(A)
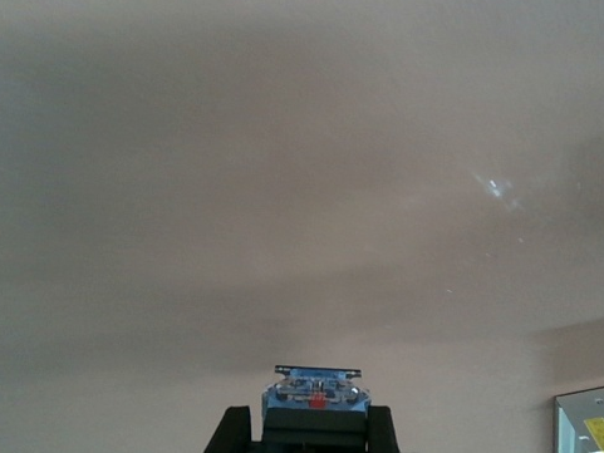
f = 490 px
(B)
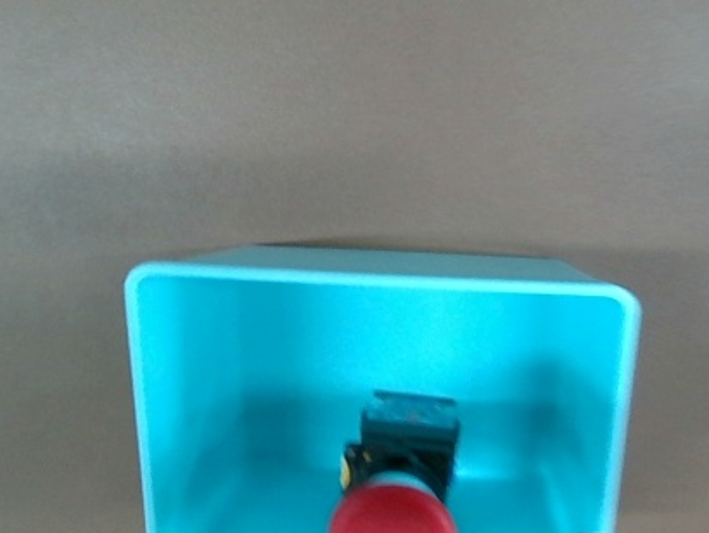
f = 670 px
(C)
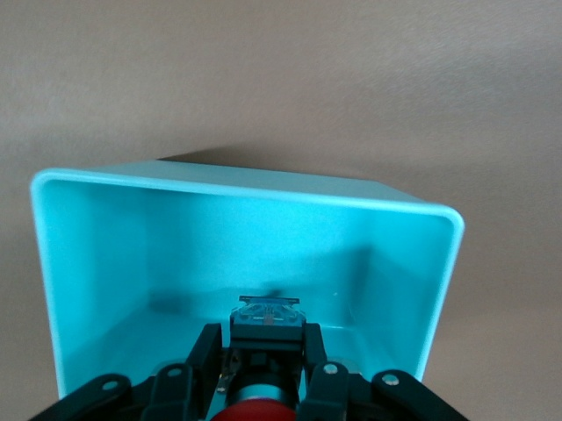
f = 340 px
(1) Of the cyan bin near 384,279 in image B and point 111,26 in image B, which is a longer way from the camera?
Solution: point 111,26 in image B
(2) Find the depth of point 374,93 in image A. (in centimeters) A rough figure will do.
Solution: 19
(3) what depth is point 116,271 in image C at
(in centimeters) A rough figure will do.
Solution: 17
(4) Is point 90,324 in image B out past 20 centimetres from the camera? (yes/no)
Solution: yes
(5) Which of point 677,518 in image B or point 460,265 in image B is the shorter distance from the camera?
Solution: point 460,265 in image B
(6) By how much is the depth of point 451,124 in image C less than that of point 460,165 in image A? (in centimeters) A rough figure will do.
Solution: 3
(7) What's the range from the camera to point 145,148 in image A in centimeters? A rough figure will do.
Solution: 20
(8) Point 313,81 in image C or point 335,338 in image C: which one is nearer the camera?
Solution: point 313,81 in image C
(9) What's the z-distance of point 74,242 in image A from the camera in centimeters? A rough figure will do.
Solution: 22
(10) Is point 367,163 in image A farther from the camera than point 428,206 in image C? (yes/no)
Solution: yes
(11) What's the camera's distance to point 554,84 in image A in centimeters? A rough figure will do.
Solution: 18
